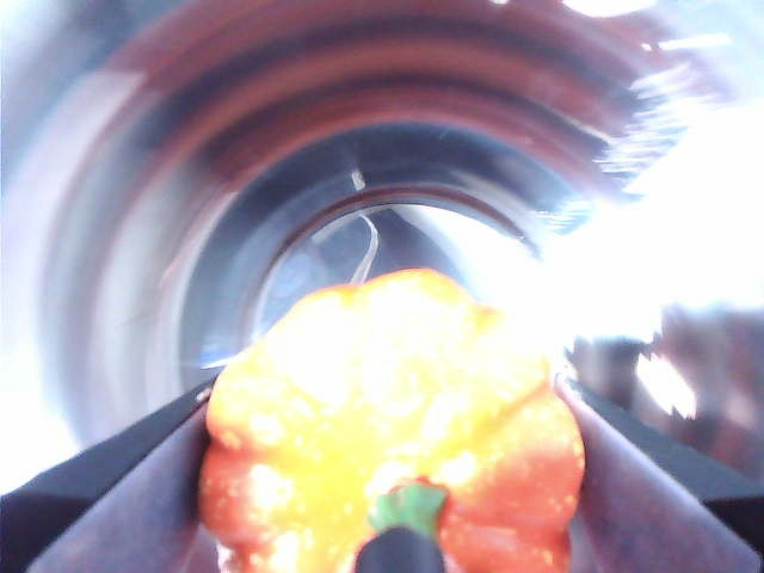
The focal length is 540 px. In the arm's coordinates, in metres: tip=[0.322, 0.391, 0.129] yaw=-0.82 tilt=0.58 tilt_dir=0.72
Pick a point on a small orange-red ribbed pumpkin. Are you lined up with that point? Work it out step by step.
Small orange-red ribbed pumpkin: at (394, 429)
Going straight down, the gripper lands at: (391, 388)
Error right in the picture: about 0.000 m
Error up in the picture: about -0.008 m
Picture right, in the arm's axes = (cos(yaw), sin(yaw)) = (cos(-0.82), sin(-0.82)) = (0.682, -0.731)
Picture up, in the arm's axes = (-sin(yaw), cos(yaw)) = (0.731, 0.682)
Move = error right * picture right + error up * picture up = 0.000 * (0.682, -0.731) + (-0.008) * (0.731, 0.682) = (-0.006, -0.005) m
Target = tip + move = (0.322, 0.391) + (-0.006, -0.005) = (0.316, 0.386) m
Distance to move = sqrt((-0.006)^2 + (-0.005)^2) = 0.008 m
Lined up (within 0.02 m)? 0.008 < 0.02, so yes
